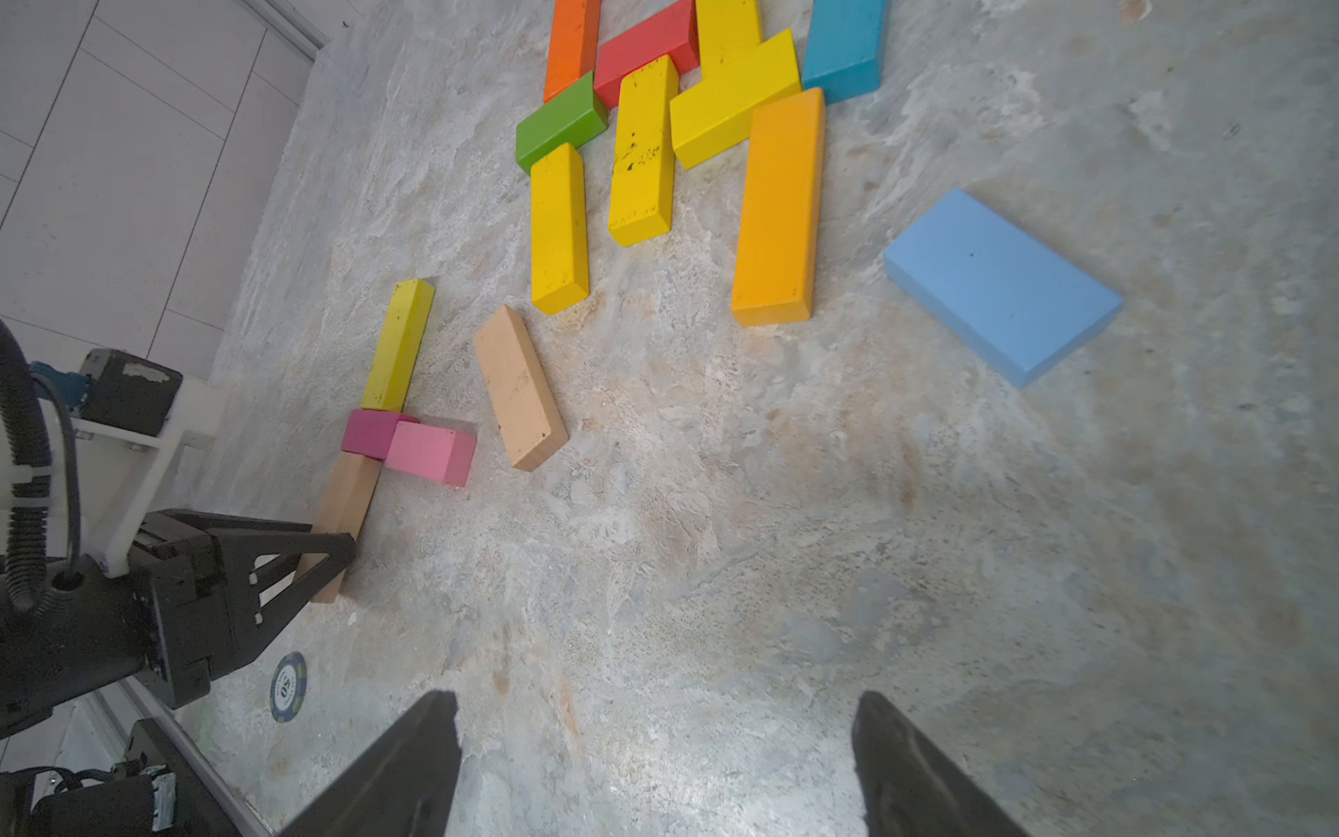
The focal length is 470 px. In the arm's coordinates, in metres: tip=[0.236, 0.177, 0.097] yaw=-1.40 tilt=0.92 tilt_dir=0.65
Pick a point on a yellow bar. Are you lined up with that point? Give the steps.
Yellow bar: at (644, 158)
Spot straight below the gripper: (778, 669)
Offset right in the image: about -0.044 m
Offset up in the image: about 0.220 m
Image right, in the arm's axes = (cos(yaw), sin(yaw)) = (cos(-1.40), sin(-1.40)) = (0.170, -0.985)
Image up, in the arm's axes = (-sin(yaw), cos(yaw)) = (0.985, 0.170)
Move = offset right * image right + offset up * image up = -0.044 * (0.170, -0.985) + 0.220 * (0.985, 0.170) = (0.209, 0.081) m
Target = tip + move = (0.236, 0.177) + (0.209, 0.081) = (0.445, 0.258) m
Length of the move = sqrt(0.209^2 + 0.081^2) = 0.224 m
Lined up (within 0.02 m)? 0.224 >= 0.02, so no
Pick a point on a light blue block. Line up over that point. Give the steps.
Light blue block: at (1015, 300)
Spot straight below the gripper: (778, 669)
Offset right in the image: about 0.085 m
Offset up in the image: about 0.101 m
Image right, in the arm's axes = (cos(yaw), sin(yaw)) = (cos(-1.40), sin(-1.40)) = (0.170, -0.985)
Image up, in the arm's axes = (-sin(yaw), cos(yaw)) = (0.985, 0.170)
Move = offset right * image right + offset up * image up = 0.085 * (0.170, -0.985) + 0.101 * (0.985, 0.170) = (0.114, -0.067) m
Target = tip + move = (0.236, 0.177) + (0.114, -0.067) = (0.350, 0.110) m
Length of the move = sqrt(0.114^2 + (-0.067)^2) = 0.132 m
Already lined up (within 0.02 m)? 0.132 >= 0.02, so no
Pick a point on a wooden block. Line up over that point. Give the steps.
Wooden block: at (532, 428)
Spot straight below the gripper: (778, 669)
Offset right in the image: about -0.112 m
Offset up in the image: about 0.098 m
Image right, in the arm's axes = (cos(yaw), sin(yaw)) = (cos(-1.40), sin(-1.40)) = (0.170, -0.985)
Image up, in the arm's axes = (-sin(yaw), cos(yaw)) = (0.985, 0.170)
Move = offset right * image right + offset up * image up = -0.112 * (0.170, -0.985) + 0.098 * (0.985, 0.170) = (0.077, 0.127) m
Target = tip + move = (0.236, 0.177) + (0.077, 0.127) = (0.313, 0.304) m
Length of the move = sqrt(0.077^2 + 0.127^2) = 0.149 m
Already lined up (within 0.02 m)? 0.149 >= 0.02, so no
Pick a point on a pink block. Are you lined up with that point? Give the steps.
Pink block: at (429, 451)
Spot straight below the gripper: (778, 669)
Offset right in the image: about -0.192 m
Offset up in the image: about 0.099 m
Image right, in the arm's axes = (cos(yaw), sin(yaw)) = (cos(-1.40), sin(-1.40)) = (0.170, -0.985)
Image up, in the arm's axes = (-sin(yaw), cos(yaw)) = (0.985, 0.170)
Move = offset right * image right + offset up * image up = -0.192 * (0.170, -0.985) + 0.099 * (0.985, 0.170) = (0.065, 0.206) m
Target = tip + move = (0.236, 0.177) + (0.065, 0.206) = (0.301, 0.383) m
Length of the move = sqrt(0.065^2 + 0.206^2) = 0.216 m
Lined up (within 0.02 m)? 0.216 >= 0.02, so no
